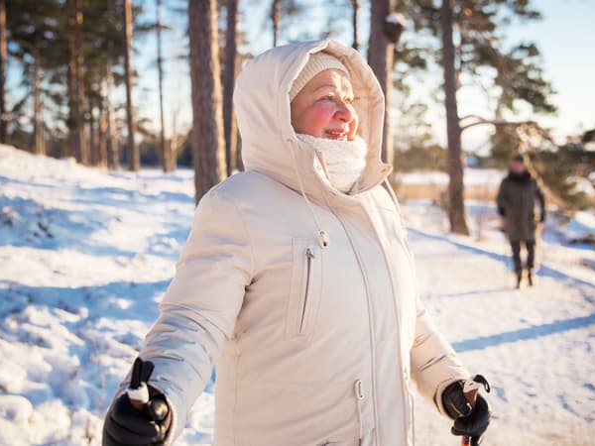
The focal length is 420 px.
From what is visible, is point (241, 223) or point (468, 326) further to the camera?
point (468, 326)

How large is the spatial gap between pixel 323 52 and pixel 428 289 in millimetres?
5557

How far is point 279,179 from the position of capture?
4.74 feet

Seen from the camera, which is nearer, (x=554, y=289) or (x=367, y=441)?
(x=367, y=441)

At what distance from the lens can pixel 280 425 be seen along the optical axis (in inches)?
51.0

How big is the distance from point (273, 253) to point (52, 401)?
243 centimetres

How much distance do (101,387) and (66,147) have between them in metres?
27.9

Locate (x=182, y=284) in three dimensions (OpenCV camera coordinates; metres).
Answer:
(-0.33, 0.18, 1.20)

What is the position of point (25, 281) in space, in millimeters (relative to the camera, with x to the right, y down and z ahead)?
(-2594, 562, 3991)

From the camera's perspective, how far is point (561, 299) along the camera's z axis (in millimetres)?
6566

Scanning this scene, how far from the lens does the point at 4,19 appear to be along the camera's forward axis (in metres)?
15.1

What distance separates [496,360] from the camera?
14.6 ft

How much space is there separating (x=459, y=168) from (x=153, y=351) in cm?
1155

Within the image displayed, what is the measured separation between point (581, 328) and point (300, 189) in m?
5.62

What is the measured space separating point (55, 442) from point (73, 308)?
5.09ft

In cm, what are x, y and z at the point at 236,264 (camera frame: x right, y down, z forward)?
(-18, 12, 123)

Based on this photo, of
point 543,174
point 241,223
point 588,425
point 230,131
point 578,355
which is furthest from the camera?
point 543,174

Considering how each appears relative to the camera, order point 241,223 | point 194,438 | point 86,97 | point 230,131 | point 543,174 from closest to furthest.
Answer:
point 241,223, point 194,438, point 230,131, point 543,174, point 86,97

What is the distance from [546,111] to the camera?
38.9 feet

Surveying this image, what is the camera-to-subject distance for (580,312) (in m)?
6.02

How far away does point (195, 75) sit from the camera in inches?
218

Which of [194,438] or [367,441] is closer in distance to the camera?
[367,441]

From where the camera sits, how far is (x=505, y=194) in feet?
23.9
